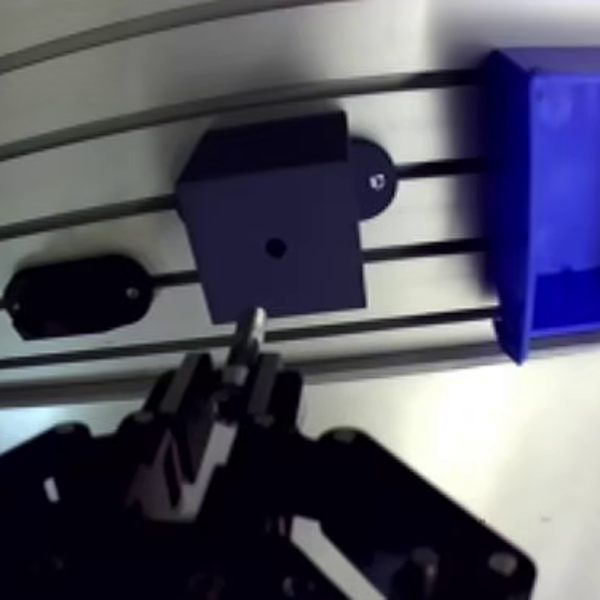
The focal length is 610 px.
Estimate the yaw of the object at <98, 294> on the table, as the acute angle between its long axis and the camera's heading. 80°
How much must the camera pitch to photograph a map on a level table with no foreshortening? 33°
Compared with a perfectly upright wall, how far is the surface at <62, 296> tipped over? 57°
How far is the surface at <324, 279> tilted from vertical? 88°
